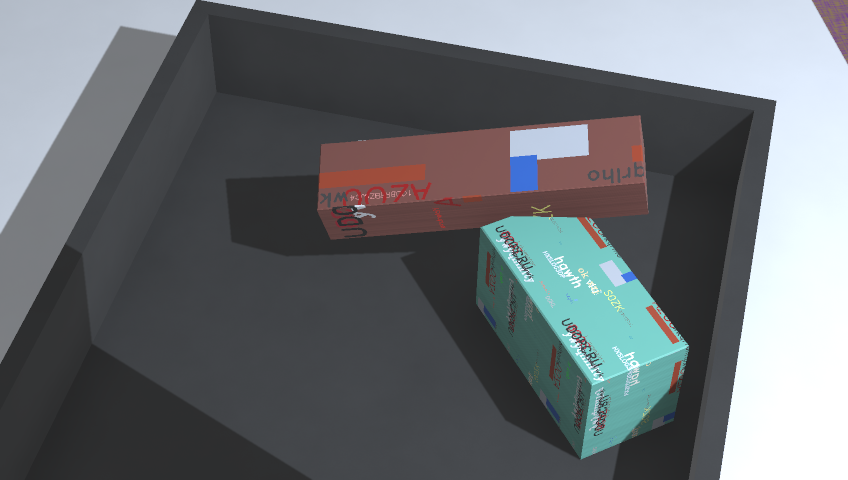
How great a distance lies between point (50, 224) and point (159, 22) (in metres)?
0.21

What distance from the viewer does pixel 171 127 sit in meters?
1.08

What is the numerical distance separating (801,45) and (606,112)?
0.21m

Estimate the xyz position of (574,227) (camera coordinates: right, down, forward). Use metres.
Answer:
(0.091, -0.008, 0.986)

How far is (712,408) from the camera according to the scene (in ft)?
2.94

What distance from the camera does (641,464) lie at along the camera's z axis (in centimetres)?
95.8

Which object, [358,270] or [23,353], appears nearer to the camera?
[23,353]

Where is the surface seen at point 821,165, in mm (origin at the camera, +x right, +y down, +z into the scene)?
(277, -52, 1135)

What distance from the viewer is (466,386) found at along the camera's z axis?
995mm

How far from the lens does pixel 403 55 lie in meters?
1.10

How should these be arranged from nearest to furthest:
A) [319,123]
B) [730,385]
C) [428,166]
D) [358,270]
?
[730,385] < [428,166] < [358,270] < [319,123]

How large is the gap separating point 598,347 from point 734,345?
78 mm

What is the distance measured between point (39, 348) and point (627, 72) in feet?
1.61

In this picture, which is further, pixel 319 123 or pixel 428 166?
pixel 319 123

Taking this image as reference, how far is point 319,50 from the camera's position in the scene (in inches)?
43.91

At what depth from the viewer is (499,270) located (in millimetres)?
980

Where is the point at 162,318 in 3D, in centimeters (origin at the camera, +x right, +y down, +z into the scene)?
(-16.5, 5.0, 102.8)

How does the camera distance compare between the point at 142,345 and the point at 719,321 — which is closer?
the point at 719,321

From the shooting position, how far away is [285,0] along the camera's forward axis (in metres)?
1.25

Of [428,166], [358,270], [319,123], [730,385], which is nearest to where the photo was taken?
[730,385]

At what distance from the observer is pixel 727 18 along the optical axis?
1.24 meters

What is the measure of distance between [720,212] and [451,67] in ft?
0.68

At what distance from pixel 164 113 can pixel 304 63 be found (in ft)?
0.37
